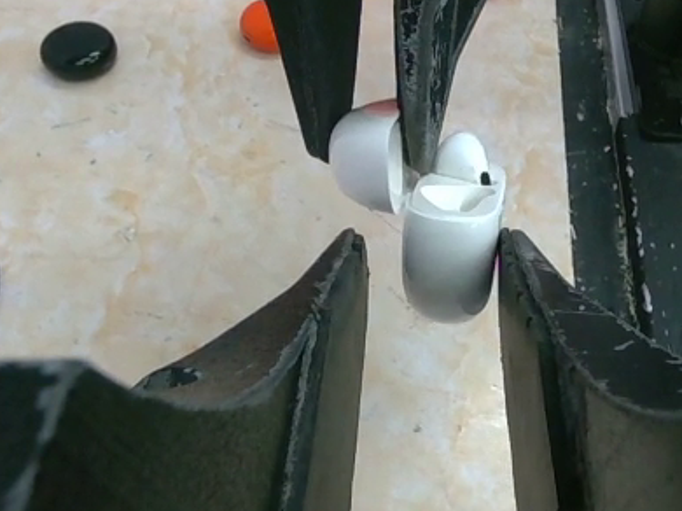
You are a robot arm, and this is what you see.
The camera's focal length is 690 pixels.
Prompt: is the black round case at <79, 49> thinner than 9 centimetres across
Format: JSON
Response: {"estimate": true}

Prompt: How far is the black round case at <79, 49> from me, looking through this camera? Measure in cm. Format: JSON
Response: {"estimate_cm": 46.5}

Prompt: What's the camera depth reading for the white charging case at <450, 251>? Measure in cm. Format: JSON
Response: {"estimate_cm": 13.4}

